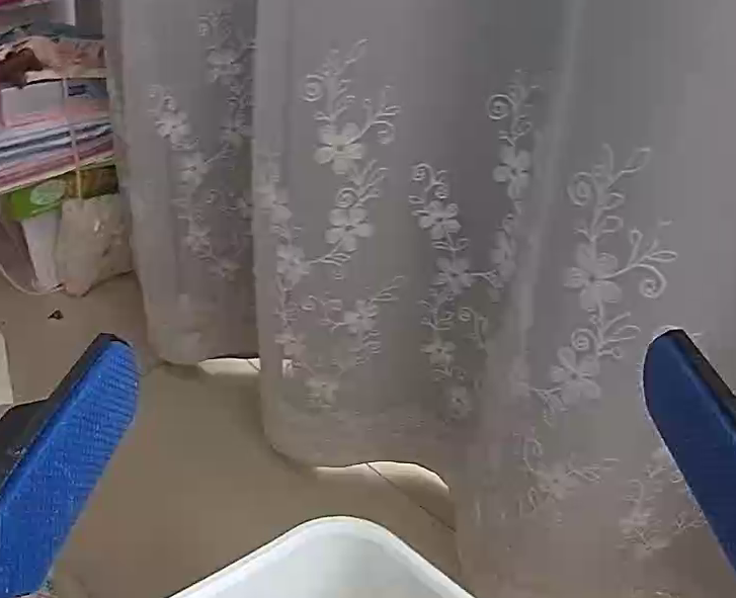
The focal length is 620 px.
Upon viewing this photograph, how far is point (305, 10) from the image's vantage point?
41.7 centimetres

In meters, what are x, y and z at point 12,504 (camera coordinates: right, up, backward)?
(-0.047, -0.030, -0.071)

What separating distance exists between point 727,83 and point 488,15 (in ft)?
0.666

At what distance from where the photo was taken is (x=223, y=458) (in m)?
0.749

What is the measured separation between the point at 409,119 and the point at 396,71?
40mm

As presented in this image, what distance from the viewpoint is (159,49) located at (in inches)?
23.58

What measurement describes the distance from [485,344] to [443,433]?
146 mm

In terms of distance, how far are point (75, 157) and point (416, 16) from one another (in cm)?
64.9

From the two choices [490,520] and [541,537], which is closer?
[541,537]

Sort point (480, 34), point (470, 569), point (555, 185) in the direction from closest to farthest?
point (555, 185), point (480, 34), point (470, 569)

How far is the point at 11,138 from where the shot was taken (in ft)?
2.585

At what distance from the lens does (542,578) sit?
498 millimetres

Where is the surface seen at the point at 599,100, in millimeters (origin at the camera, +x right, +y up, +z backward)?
(122, 100, -298)

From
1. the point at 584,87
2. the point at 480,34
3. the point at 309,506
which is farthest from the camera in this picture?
the point at 309,506

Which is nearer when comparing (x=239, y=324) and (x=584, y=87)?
(x=584, y=87)

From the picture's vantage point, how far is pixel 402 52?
16.69 inches

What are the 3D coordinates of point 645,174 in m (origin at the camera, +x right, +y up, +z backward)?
(0.139, 0.058, -0.288)

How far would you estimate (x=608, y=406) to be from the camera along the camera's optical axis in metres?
0.367

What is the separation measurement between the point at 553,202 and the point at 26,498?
34.1 cm

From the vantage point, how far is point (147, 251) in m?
0.750

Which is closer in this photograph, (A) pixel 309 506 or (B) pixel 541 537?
(B) pixel 541 537

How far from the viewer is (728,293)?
0.306 meters

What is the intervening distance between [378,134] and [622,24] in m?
0.227
